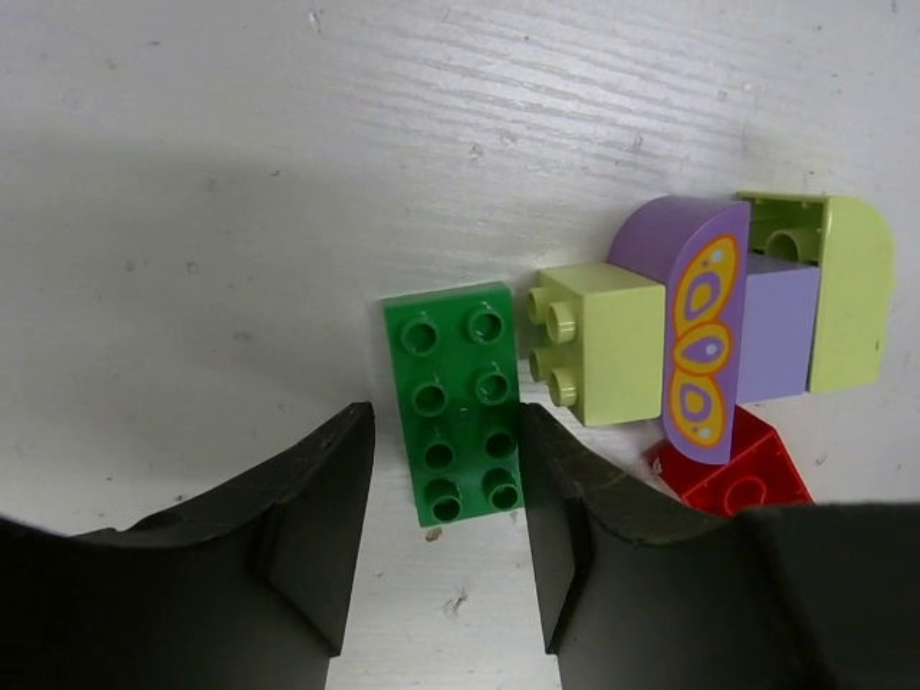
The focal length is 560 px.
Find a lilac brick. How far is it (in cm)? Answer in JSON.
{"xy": [781, 295], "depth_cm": 12.8}
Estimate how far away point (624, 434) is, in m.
0.17
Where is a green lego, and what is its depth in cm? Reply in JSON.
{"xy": [452, 337], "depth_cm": 14.0}
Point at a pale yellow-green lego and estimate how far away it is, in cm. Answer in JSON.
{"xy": [598, 312], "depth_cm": 12.2}
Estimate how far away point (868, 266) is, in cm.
13.0
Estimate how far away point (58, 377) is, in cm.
13.6
